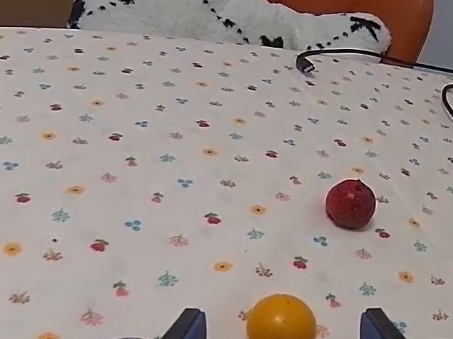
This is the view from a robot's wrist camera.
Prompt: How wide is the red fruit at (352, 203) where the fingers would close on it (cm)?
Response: Just about 2.6 cm.

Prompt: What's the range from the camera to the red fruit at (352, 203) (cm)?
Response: The depth is 26.2 cm.

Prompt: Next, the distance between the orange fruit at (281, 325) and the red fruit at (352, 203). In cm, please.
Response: 9.7 cm or so.

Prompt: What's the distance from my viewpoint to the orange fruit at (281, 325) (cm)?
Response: The camera is 18.1 cm from the orange fruit at (281, 325).

